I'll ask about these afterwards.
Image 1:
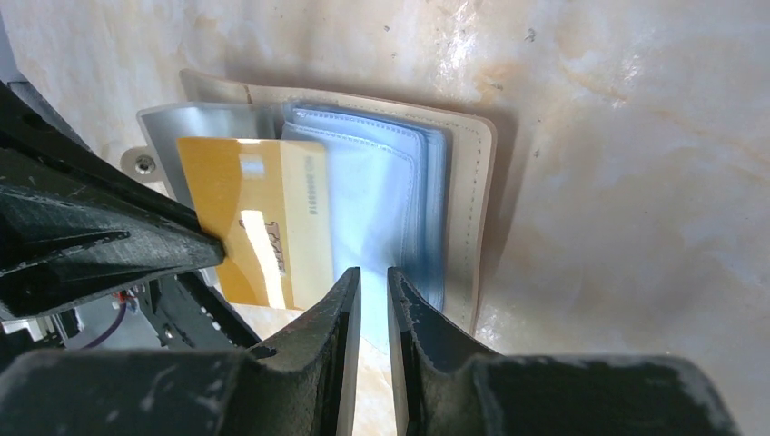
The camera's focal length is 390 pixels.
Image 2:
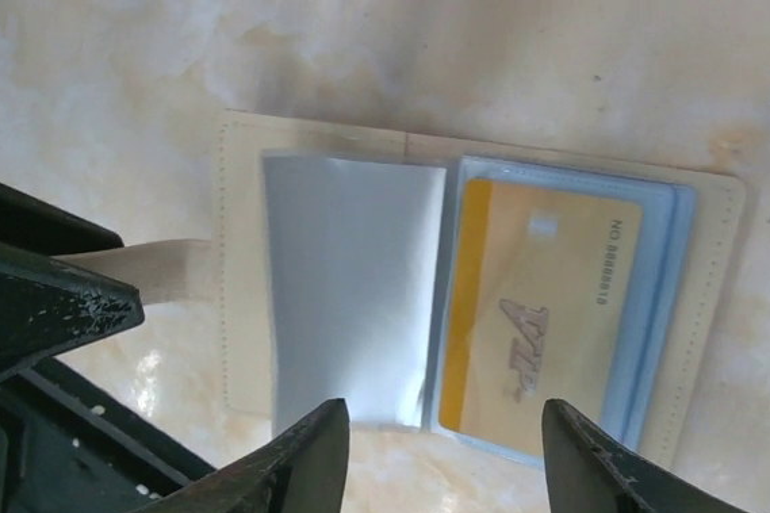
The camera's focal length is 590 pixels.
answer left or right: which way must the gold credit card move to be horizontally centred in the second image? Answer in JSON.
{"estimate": "left"}

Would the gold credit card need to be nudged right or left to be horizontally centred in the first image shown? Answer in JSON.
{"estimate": "right"}

